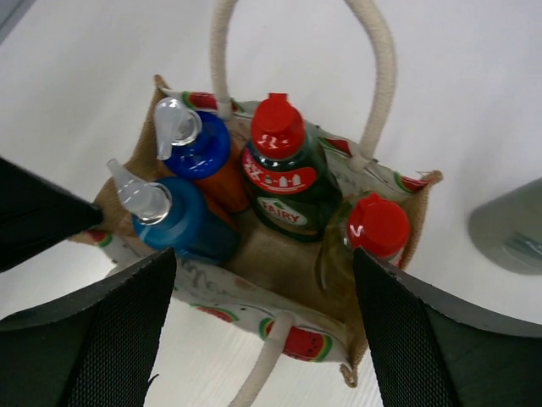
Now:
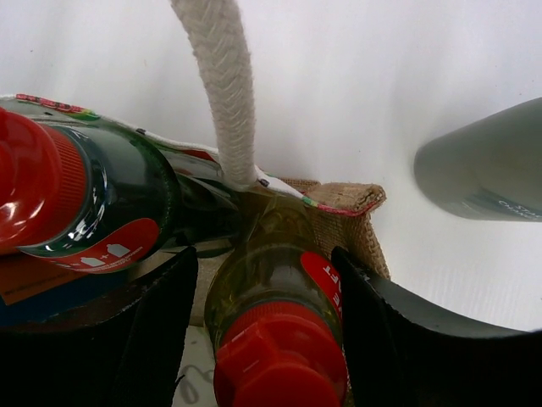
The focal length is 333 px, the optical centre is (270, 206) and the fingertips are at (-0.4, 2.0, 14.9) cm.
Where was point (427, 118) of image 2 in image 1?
[483, 189]
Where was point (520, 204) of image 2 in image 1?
[539, 244]
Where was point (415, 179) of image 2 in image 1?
[469, 233]
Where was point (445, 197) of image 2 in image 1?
[489, 243]
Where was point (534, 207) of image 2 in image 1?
out of view
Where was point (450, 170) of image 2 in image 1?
[494, 220]
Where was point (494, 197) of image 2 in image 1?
[523, 239]
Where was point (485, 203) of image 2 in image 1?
[517, 246]
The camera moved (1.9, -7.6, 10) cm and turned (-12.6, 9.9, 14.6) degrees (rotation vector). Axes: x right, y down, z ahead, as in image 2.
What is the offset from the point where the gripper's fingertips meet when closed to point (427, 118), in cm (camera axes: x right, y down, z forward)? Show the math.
Match in image 1: (483, 189)
Lens distortion: small
Without the rotation = (483, 189) rotated by (12.6, -9.9, -14.6) degrees = (399, 74)
Disparity in y = 74 − 118 = -44 px
Pixels from centre = 74 − 206 = -132 px
Depth = (focal length × move down − pixels from centre × move ahead) ÷ disparity = (333 × (-7.6) − (-132) × 10) ÷ (-44) = (-2530.8 − (-1320)) ÷ (-44) = -1210.8 ÷ (-44) = 27.5 cm
Right of the camera = (x − centre x) × depth ÷ focal length = (427 − 270) × 27.5 ÷ 333 = 13.0 cm
Down from the camera = (y − centre y) × depth ÷ focal length = (118 − 206) × 27.5 ÷ 333 = -7.3 cm
From the fingertips = (right, down, depth) − fingertips = (13.0, -7.3, 27.5) − (-0.4, 2.0, 14.9) = (13.4, -9.3, 12.6) cm
Would the fingertips close on that exact spot? no
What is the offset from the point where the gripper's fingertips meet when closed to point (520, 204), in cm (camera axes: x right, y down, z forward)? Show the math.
Match in image 1: (539, 244)
Lens distortion: small
Without the rotation = (539, 244) rotated by (12.6, -9.9, -14.6) degrees = (451, 115)
Disparity in y = 115 − 204 = -89 px
Pixels from centre = 115 − 206 = -91 px
Depth = (focal length × move down − pixels from centre × move ahead) ÷ disparity = (333 × (-7.6) − (-91) × 10) ÷ (-89) = (-2530.8 − (-910)) ÷ (-89) = -1620.8 ÷ (-89) = 18.2 cm
Right of the camera = (x − centre x) × depth ÷ focal length = (520 − 270) × 18.2 ÷ 333 = 13.7 cm
Down from the camera = (y − centre y) × depth ÷ focal length = (204 − 206) × 18.2 ÷ 333 = -0.1 cm
From the fingertips = (right, down, depth) − fingertips = (13.7, -0.1, 18.2) − (-0.4, 2.0, 14.9) = (14.1, -2.1, 3.3) cm
Would the fingertips close on that exact spot? no
